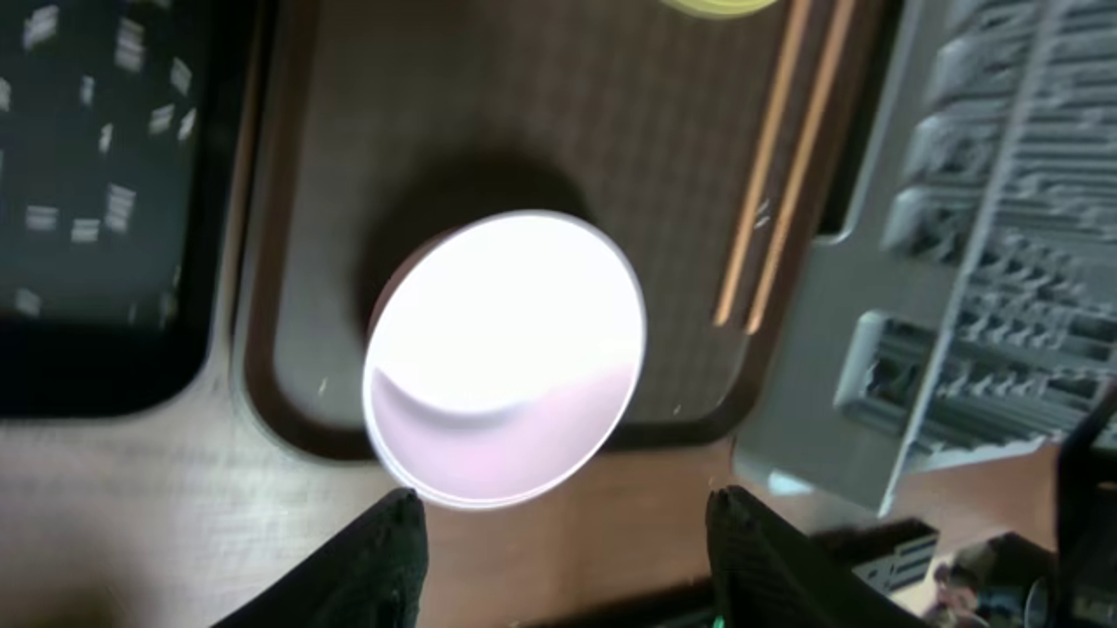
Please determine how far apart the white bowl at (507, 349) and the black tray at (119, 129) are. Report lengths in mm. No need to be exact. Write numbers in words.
One hundred sixty-one millimetres.
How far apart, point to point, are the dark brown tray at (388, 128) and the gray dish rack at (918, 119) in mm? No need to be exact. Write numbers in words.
Two hundred seventy-nine millimetres.
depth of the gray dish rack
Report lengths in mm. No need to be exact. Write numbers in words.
Three hundred seven millimetres.
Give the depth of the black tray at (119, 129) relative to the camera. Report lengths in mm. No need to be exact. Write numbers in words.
One hundred seventy-five millimetres.
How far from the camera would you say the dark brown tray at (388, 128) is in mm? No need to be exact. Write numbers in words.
Two hundred sixteen millimetres.
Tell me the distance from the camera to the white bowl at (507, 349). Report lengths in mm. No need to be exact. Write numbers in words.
Two hundred sixty-three millimetres.
